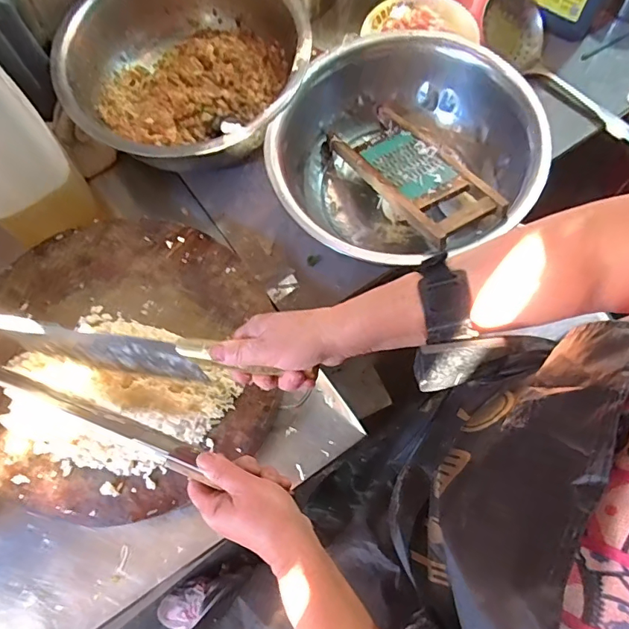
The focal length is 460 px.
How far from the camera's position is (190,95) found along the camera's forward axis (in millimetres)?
737

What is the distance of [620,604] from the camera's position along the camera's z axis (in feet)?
0.555

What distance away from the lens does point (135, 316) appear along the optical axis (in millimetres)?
592

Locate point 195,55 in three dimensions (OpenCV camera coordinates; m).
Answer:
(-0.177, -0.375, 0.783)

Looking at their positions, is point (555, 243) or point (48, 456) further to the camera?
point (48, 456)

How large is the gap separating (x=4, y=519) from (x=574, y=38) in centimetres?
108.6

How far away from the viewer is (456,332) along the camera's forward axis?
36.6 cm

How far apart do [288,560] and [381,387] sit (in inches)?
20.93

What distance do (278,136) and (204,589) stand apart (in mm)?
816

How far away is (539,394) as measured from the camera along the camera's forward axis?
0.255 meters

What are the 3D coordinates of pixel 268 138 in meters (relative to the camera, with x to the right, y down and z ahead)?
(-0.056, -0.209, 0.628)

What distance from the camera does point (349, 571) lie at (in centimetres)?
45.0

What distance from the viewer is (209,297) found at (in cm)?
59.3

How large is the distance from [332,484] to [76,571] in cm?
34.0

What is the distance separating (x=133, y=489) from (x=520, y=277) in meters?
0.453

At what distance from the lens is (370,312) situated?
0.371m

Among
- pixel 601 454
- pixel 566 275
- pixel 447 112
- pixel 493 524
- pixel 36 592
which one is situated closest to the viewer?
pixel 601 454

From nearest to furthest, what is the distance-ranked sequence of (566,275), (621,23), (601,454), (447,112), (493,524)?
(601,454), (493,524), (566,275), (447,112), (621,23)

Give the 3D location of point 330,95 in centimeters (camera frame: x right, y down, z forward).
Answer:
(2.4, -29.5, 71.5)

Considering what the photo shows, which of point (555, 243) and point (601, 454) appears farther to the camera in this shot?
point (555, 243)

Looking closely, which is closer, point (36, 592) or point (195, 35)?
point (36, 592)

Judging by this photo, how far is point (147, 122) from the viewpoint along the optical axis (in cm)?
72.9

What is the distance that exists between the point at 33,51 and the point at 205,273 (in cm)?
40.0
